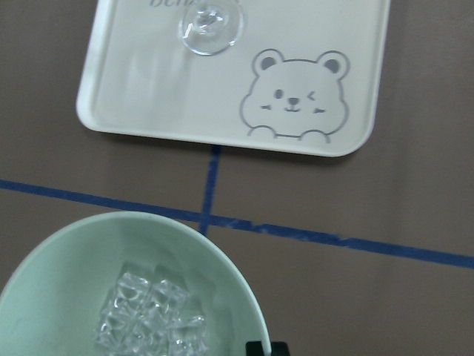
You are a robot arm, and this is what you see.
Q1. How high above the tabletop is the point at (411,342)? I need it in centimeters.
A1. Its height is 0.0 cm.

